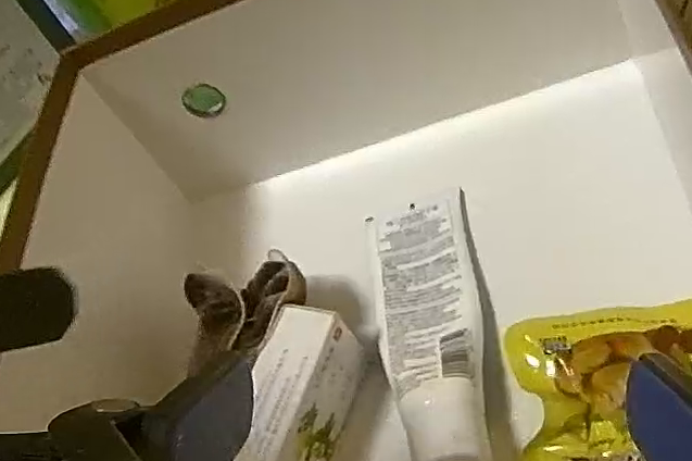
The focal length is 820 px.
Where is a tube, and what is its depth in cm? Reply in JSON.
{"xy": [432, 291], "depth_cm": 32.9}
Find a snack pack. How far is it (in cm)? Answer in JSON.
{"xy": [606, 444], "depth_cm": 25.6}
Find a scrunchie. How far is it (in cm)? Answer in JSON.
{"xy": [237, 297], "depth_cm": 31.6}
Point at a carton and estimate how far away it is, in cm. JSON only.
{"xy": [302, 400], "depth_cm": 28.4}
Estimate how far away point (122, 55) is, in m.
0.35
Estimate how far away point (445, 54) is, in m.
0.37
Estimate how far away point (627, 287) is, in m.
0.31
